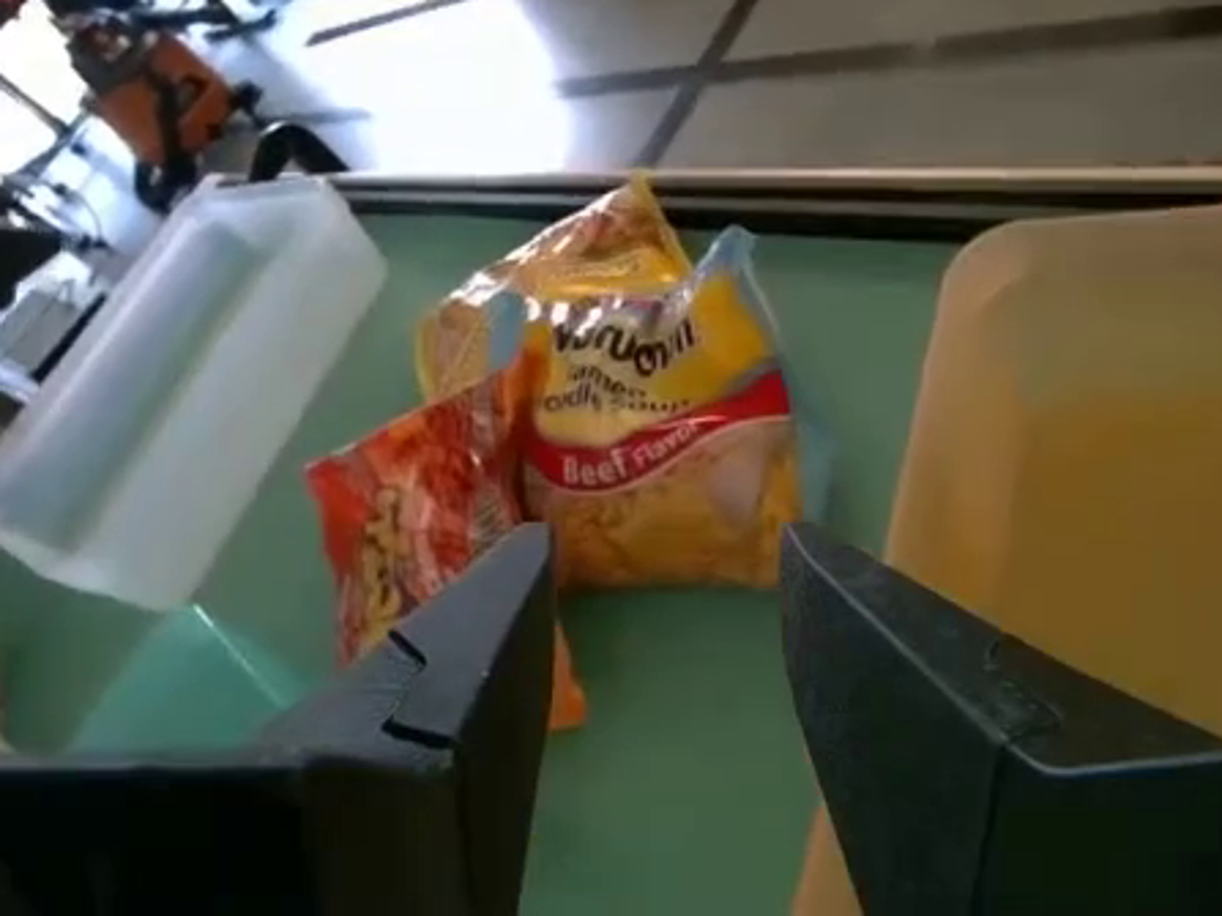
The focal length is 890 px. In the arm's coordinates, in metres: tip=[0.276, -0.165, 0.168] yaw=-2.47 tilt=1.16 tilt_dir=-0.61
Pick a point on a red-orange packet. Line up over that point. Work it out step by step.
Red-orange packet: at (416, 490)
Spot straight below the gripper: (1011, 881)
Gap right in the picture ≈ -0.158 m
Gap up in the picture ≈ 0.138 m
Picture right, in the arm's axes = (cos(yaw), sin(yaw)) = (cos(-2.47), sin(-2.47)) = (-0.783, -0.622)
Picture up, in the arm's axes = (-sin(yaw), cos(yaw)) = (0.622, -0.783)
Move = gap right × picture right + gap up × picture up = -0.158 × (-0.783, -0.622) + 0.138 × (0.622, -0.783) = (0.210, -0.010) m
Target = tip + move = (0.276, -0.165) + (0.210, -0.010) = (0.486, -0.175) m
Distance to move = √(0.210² + (-0.010)²) = 0.210 m
Already lined up (within 0.02 m)? 0.210 ≥ 0.02, so no
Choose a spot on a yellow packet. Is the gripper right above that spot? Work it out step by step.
Yellow packet: at (611, 250)
Spot straight below the gripper: (1011, 881)
Gap right in the picture ≈ -0.085 m
Gap up in the picture ≈ 0.253 m
Picture right, in the arm's axes = (cos(yaw), sin(yaw)) = (cos(-2.47), sin(-2.47)) = (-0.783, -0.622)
Picture up, in the arm's axes = (-sin(yaw), cos(yaw)) = (0.622, -0.783)
Move = gap right × picture right + gap up × picture up = -0.085 × (-0.783, -0.622) + 0.253 × (0.622, -0.783) = (0.224, -0.145) m
Target = tip + move = (0.276, -0.165) + (0.224, -0.145) = (0.500, -0.310) m
Distance to move = √(0.224² + (-0.145)²) = 0.267 m
Lined up (within 0.02 m)? 0.267 ≥ 0.02, so no
